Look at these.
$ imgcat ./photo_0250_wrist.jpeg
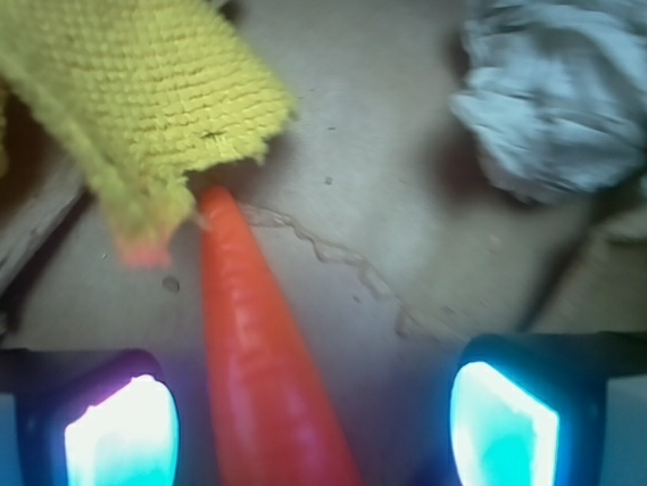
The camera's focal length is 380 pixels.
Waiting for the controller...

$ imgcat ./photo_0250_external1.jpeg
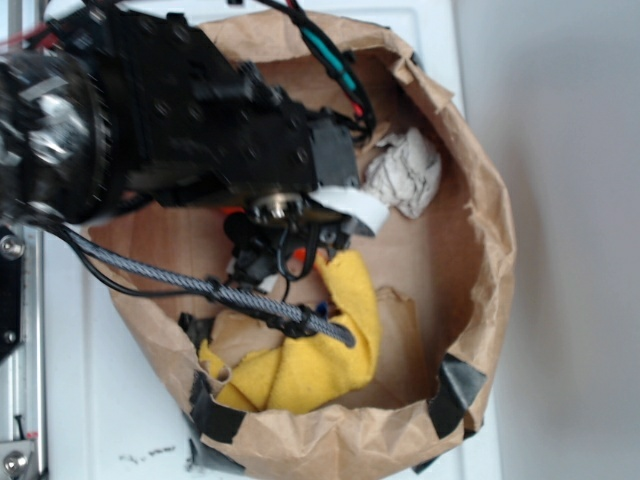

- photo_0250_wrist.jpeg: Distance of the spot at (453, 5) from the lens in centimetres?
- 7.3 cm
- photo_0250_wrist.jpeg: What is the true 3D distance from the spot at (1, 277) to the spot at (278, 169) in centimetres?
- 5.6 cm
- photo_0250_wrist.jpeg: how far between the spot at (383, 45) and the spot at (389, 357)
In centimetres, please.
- 6.0 cm
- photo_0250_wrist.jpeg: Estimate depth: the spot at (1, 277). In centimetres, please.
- 6.2 cm
